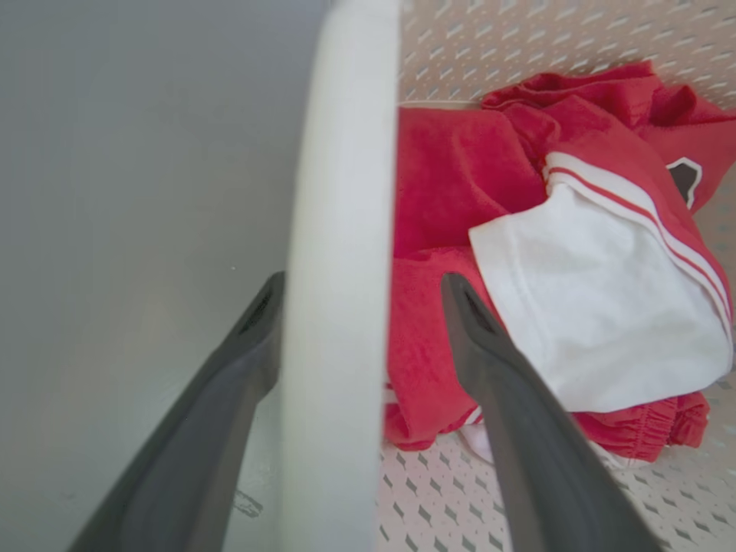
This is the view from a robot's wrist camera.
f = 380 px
how far pixel (x=616, y=176) from pixel (x=570, y=310)
In cm, please. Round it. Just the number.

5

Estimate how far from the lens pixel (x=600, y=320) is. In cm, please. Round it. Just the number.

15

How far away from the viewer does pixel (x=594, y=300) sit (cm)? Round it. Just the number.

14

